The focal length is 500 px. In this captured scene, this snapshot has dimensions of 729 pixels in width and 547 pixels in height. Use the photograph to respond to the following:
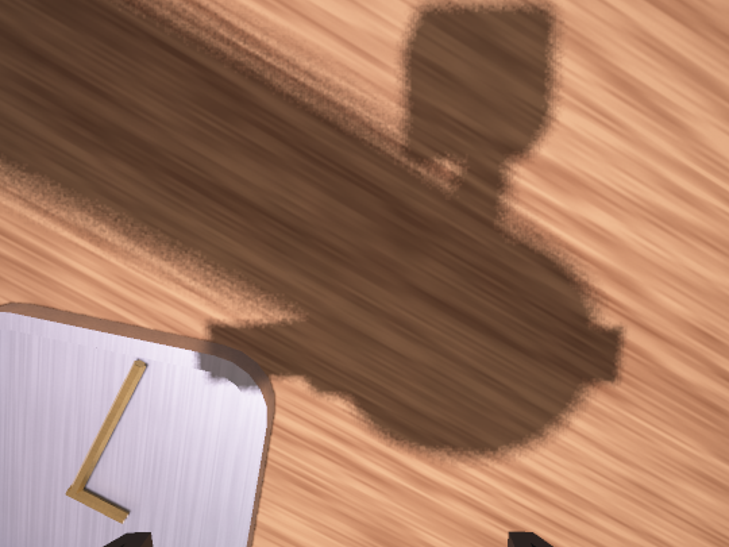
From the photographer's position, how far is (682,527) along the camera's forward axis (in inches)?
7.63

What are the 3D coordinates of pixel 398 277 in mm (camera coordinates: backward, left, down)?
(-181, -12, 2)

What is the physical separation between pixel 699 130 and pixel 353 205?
11.7 cm

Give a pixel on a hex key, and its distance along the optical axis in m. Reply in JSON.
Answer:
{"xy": [99, 447], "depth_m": 0.196}

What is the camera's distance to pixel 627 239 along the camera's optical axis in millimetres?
172

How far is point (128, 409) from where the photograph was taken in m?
0.20

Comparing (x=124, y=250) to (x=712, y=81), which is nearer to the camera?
(x=712, y=81)

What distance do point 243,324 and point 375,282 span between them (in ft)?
0.17

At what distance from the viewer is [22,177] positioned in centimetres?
18.3

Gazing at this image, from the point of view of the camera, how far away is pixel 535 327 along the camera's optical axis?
18.1cm

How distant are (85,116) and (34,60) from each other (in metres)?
0.02

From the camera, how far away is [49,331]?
0.601 feet

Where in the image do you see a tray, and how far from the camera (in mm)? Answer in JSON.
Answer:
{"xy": [143, 467], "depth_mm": 202}

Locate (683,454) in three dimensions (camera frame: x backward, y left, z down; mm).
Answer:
(-187, -122, 69)

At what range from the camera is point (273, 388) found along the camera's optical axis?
194 millimetres

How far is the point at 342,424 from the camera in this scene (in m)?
0.20

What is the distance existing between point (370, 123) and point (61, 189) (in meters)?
0.11
